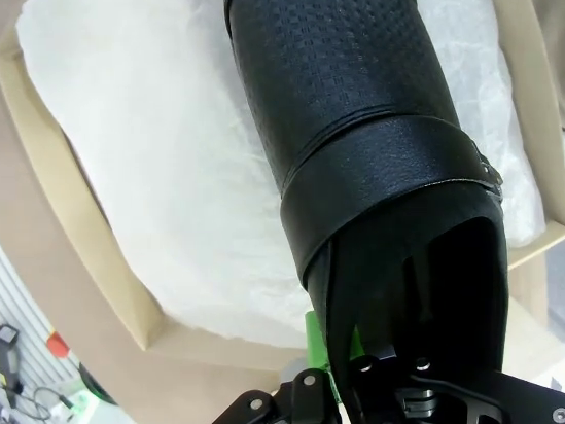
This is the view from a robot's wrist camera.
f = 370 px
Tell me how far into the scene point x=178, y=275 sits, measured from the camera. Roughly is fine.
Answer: 33 cm
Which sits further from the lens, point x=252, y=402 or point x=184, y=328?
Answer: Point x=184, y=328
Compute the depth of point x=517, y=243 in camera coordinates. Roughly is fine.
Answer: 24 cm
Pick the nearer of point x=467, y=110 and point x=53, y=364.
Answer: Point x=467, y=110
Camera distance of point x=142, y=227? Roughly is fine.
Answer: 31 cm
